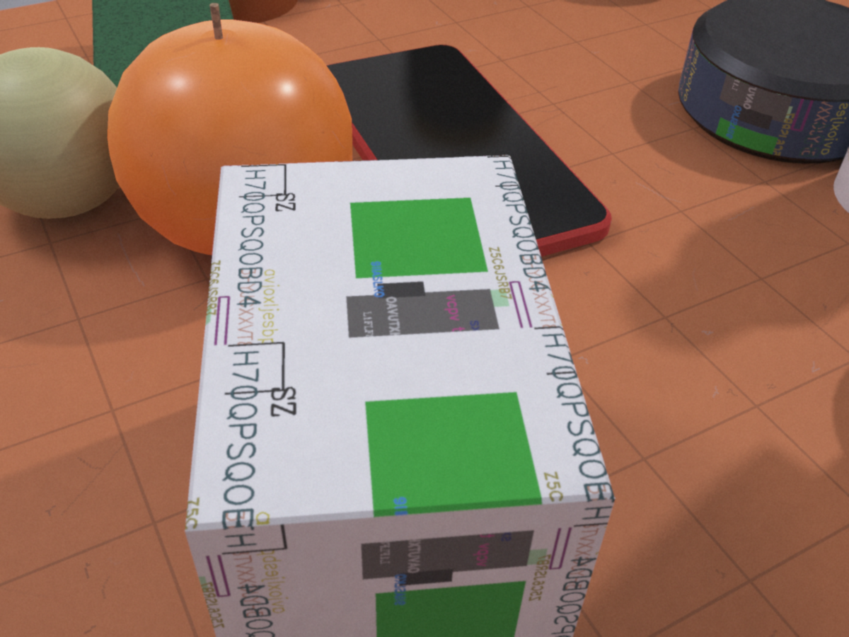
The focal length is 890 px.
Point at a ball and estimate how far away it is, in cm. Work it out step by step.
Location: (54, 134)
Opposite edges: (59, 50), (59, 217)
Span in the image = 217 - 50 = 167 px
True span ≈ 5.4 cm
Depth = focal length · true span / span in the image = 890 · 5.4 / 167 = 28.8 cm
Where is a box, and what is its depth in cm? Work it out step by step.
Location: (388, 410)
Opposite edges: (198, 396), (583, 396)
Span in the image = 583 - 198 = 385 px
True span ≈ 6.9 cm
Depth = focal length · true span / span in the image = 890 · 6.9 / 385 = 16.0 cm
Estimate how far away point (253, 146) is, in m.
0.25
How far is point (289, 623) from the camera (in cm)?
16.3
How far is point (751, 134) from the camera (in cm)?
34.6
